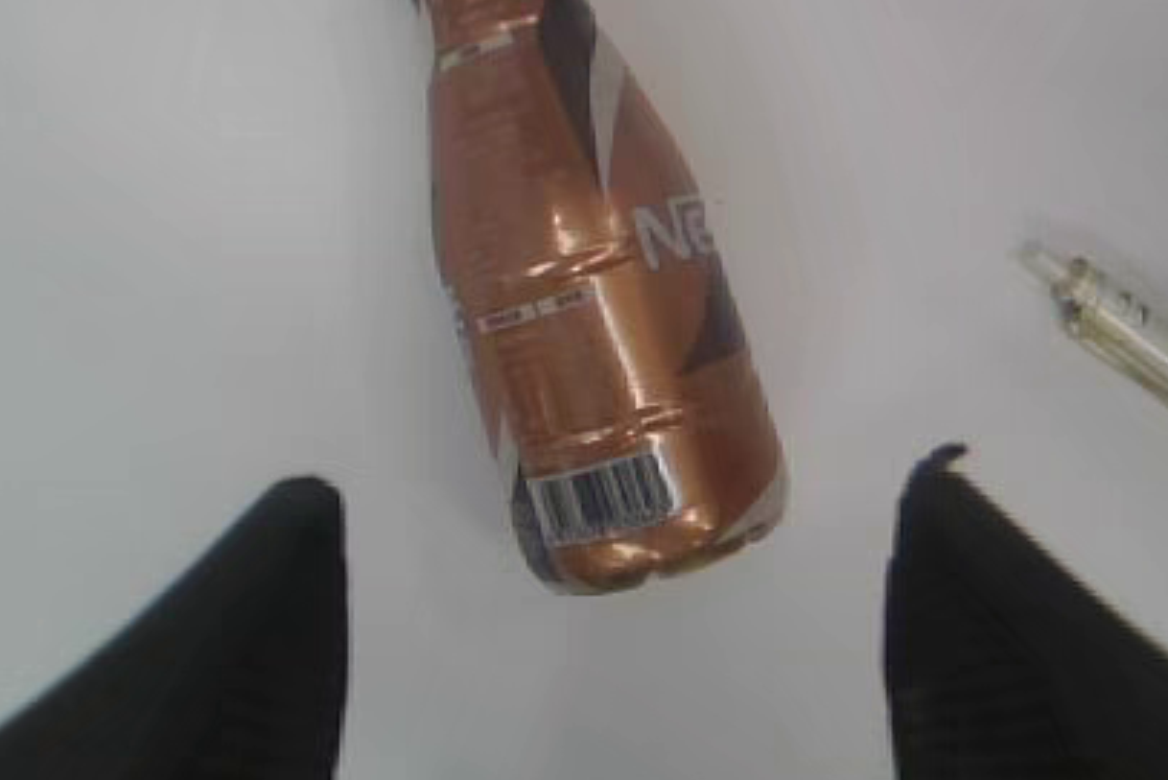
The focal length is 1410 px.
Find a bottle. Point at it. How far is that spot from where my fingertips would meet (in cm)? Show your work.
Where the fingertips would meet: at (617, 576), depth ≈ 12.0 cm
Bottle: at (625, 410), depth ≈ 26.7 cm
Ahead = object depth - fingertip depth = 26.7 - 12.0 = 14.7 cm
Right of the fingertips ≈ 0.4 cm
Down from the fingertips ≈ 0.7 cm
Straight-line distance = √(ahead² + right² + down²) = √(14.7² + 0.4² + 0.7²) = 14.7 cm
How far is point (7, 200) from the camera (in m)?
0.31
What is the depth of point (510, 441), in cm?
27.7
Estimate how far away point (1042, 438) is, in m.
0.33
